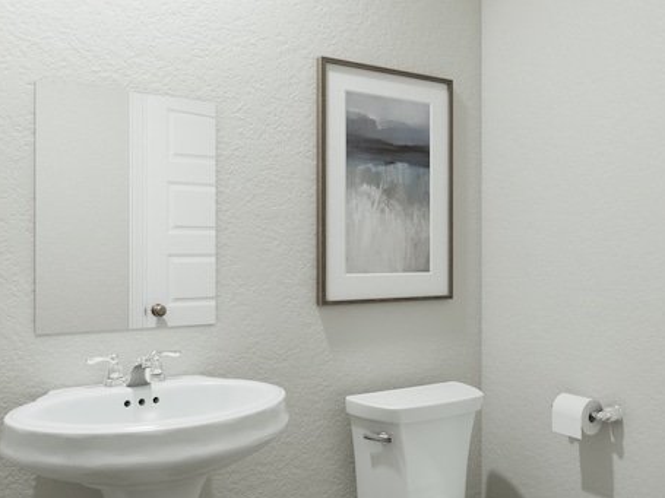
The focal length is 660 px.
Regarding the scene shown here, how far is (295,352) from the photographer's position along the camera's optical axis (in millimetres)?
1997

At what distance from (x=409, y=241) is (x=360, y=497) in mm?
837

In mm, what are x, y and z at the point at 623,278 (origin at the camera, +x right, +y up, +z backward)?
(854, -86, -1938)

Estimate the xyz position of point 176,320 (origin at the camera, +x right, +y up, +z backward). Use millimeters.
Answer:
(-429, -197, -1793)

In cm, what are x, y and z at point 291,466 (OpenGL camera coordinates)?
(-12, -66, -197)

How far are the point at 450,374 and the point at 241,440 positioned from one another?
1.13 m

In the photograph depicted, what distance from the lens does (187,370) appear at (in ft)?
5.94

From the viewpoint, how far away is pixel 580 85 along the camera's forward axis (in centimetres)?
206

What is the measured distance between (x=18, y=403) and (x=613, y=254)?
1.68 metres

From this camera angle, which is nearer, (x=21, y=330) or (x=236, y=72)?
(x=21, y=330)

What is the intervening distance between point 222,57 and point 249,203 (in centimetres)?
42

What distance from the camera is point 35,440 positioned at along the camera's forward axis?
4.17 feet

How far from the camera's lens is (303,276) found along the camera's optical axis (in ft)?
6.61

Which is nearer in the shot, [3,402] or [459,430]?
[3,402]

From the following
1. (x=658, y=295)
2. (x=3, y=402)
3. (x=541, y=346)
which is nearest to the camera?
(x=3, y=402)

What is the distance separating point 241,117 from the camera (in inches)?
75.1

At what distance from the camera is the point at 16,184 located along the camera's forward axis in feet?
5.23

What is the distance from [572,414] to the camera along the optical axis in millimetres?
1929

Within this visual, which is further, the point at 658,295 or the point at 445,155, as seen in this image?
the point at 445,155

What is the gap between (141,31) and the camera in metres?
1.75

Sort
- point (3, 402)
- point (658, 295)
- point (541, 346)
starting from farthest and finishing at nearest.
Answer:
point (541, 346)
point (658, 295)
point (3, 402)

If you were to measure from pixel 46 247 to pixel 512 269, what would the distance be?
1493 millimetres

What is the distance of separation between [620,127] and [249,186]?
3.63ft
